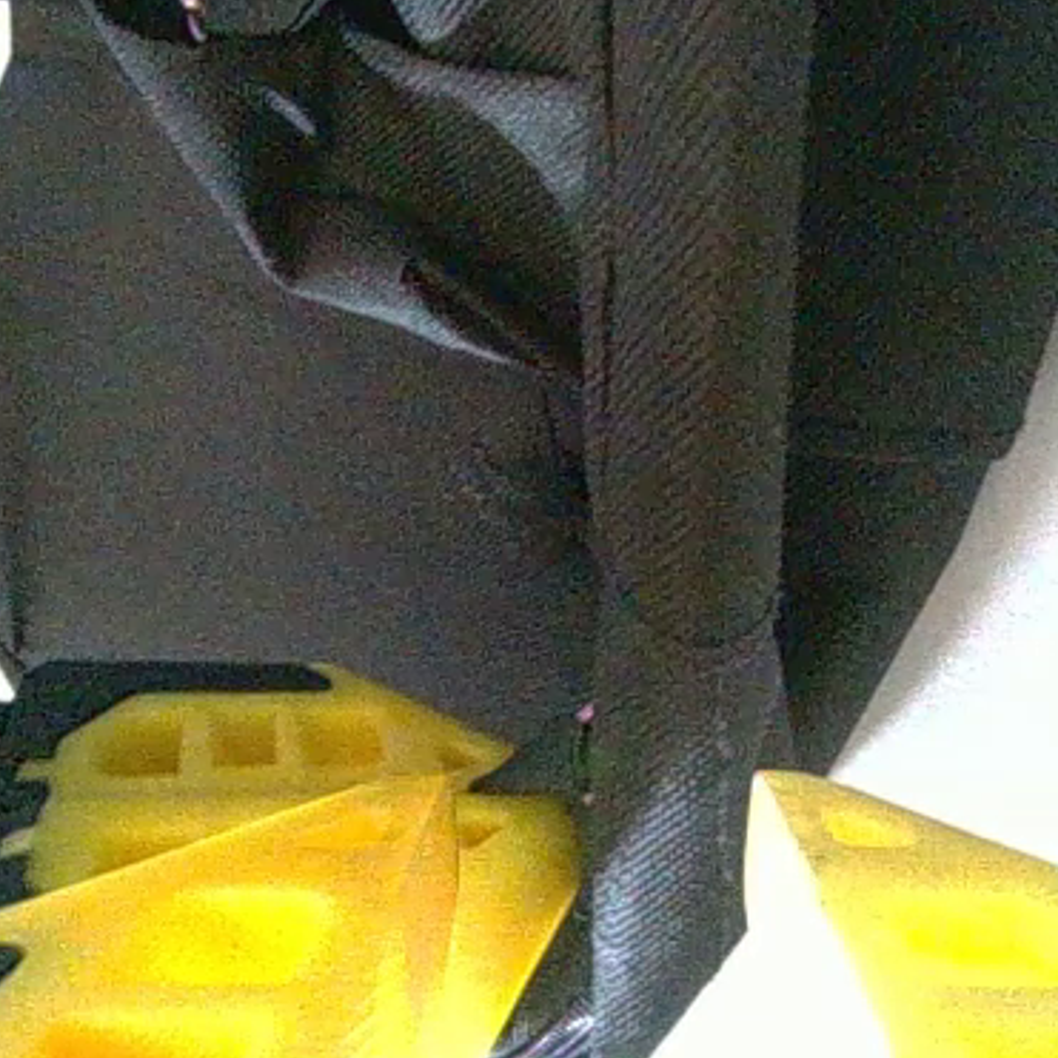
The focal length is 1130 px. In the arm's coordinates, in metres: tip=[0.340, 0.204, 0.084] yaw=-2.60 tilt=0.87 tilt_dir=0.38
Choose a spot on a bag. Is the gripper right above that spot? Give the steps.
Bag: at (540, 163)
Where the gripper would land: (1045, 576)
Offset right in the picture ~ -0.074 m
Offset up in the picture ~ 0.043 m
Picture right, in the arm's axes = (cos(yaw), sin(yaw)) = (cos(-2.60), sin(-2.60)) = (-0.857, -0.516)
Picture up, in the arm's axes = (-sin(yaw), cos(yaw)) = (0.516, -0.857)
Move = offset right * picture right + offset up * picture up = -0.074 * (-0.857, -0.516) + 0.043 * (0.516, -0.857) = (0.086, 0.001) m
Target = tip + move = (0.340, 0.204) + (0.086, 0.001) = (0.426, 0.205) m
Length of the move = sqrt(0.086**2 + 0.001**2) = 0.086 m
Lined up (within 0.02 m)? 0.086 >= 0.02, so no
